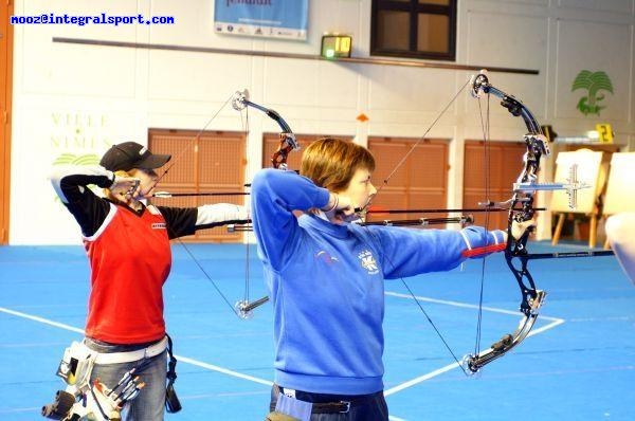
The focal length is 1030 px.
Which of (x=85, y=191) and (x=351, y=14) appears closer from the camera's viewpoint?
(x=85, y=191)

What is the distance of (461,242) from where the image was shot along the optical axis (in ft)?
11.6

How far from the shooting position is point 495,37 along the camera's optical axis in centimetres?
2095

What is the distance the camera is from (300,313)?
123 inches

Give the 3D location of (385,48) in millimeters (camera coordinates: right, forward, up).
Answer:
(1336, 20156, 3179)

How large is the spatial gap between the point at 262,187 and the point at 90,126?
1534cm

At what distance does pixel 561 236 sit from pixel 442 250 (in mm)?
19794

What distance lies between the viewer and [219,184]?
19.0 m

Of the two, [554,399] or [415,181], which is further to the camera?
[415,181]

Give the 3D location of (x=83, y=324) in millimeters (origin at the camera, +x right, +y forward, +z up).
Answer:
(-2141, 9406, -1039)

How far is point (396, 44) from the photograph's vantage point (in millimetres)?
20266

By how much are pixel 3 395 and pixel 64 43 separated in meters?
12.0

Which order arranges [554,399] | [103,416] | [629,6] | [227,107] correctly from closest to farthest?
[103,416], [554,399], [227,107], [629,6]

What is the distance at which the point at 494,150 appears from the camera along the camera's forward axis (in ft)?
69.2

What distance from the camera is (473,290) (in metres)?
13.0

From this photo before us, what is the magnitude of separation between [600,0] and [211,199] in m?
9.80

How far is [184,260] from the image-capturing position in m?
16.2

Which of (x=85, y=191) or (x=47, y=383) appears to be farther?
(x=47, y=383)

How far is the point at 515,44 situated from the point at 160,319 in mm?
18056

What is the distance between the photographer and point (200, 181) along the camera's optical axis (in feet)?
61.7

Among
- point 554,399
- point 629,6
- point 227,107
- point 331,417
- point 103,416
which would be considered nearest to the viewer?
point 331,417

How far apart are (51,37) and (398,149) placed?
6983mm

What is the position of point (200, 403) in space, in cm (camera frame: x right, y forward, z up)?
(-73, 641, -120)
